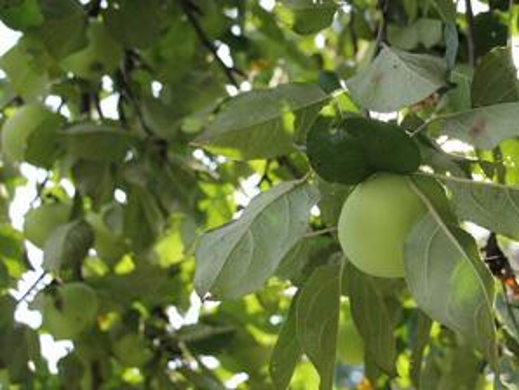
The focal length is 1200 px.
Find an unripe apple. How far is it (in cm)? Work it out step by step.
Position in the image: (385, 220)
Opposite edges: (350, 262), (420, 176)
Apparent span = sqrt((420 - 350)**2 + (262 - 176)**2) = 111 px
Actual span ~ 4.8 cm
Distance from the camera = focal length * actual span / apparent span = 1200 * 4.8 / 111 = 51.9 cm
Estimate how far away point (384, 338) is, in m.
0.597
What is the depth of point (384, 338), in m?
0.597
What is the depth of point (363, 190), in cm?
52.9
